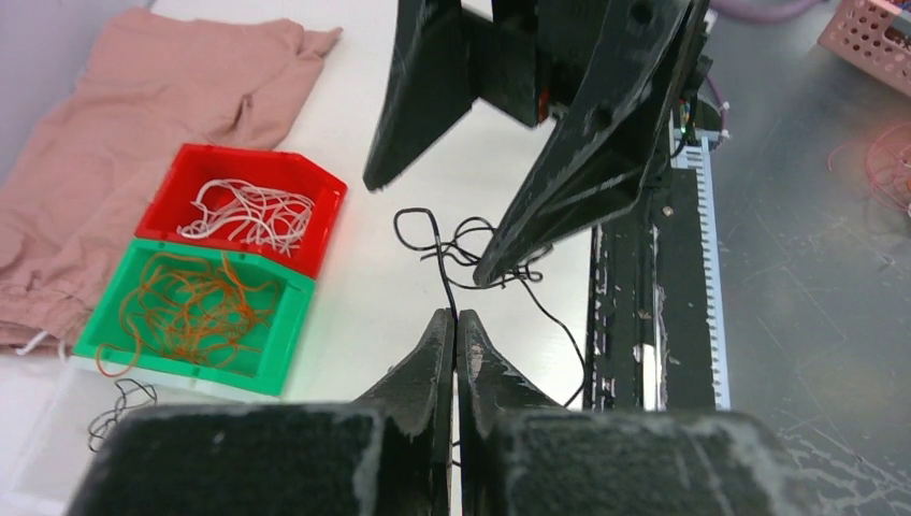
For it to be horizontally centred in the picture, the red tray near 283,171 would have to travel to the right.
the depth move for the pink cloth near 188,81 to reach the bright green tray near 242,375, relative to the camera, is closer
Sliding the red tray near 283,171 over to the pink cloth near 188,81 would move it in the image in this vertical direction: up.
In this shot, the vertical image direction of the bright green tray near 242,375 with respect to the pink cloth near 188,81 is down.
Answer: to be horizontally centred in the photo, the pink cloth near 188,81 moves right.
